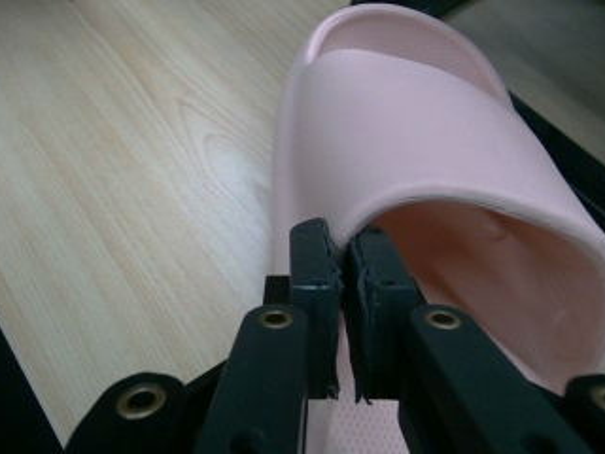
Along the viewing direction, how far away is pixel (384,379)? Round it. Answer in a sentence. The depth of pixel (384,379) is 8cm.
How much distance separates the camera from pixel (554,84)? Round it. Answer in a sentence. Measured from the camera, pixel (554,84) is 26cm away.
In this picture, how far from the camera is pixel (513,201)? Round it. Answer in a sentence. The picture puts pixel (513,201) at a depth of 10cm.
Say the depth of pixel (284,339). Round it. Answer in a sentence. Pixel (284,339) appears at a camera distance of 6cm.
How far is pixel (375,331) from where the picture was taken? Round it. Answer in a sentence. The estimated depth of pixel (375,331) from the camera is 8cm.
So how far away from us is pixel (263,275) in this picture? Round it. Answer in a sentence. Along the camera's viewing axis, pixel (263,275) is 19cm out.
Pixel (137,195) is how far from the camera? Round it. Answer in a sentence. Along the camera's viewing axis, pixel (137,195) is 21cm out.
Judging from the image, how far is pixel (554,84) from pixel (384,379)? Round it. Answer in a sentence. The Euclidean distance from pixel (554,84) to pixel (384,379) measures 26cm.
